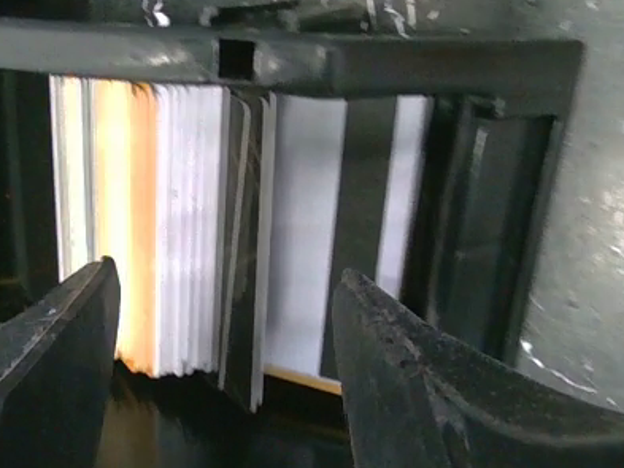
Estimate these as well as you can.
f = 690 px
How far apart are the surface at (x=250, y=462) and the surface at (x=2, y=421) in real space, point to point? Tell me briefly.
Roughly 0.11 m.

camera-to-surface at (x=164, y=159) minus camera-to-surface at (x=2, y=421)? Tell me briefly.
By about 0.09 m.

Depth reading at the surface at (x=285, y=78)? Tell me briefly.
Close to 0.11 m.

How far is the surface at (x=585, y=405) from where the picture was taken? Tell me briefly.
0.08 m or so.

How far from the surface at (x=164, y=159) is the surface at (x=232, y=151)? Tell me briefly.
Estimated: 0.02 m.

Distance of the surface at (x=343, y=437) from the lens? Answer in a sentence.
That's 0.19 m.

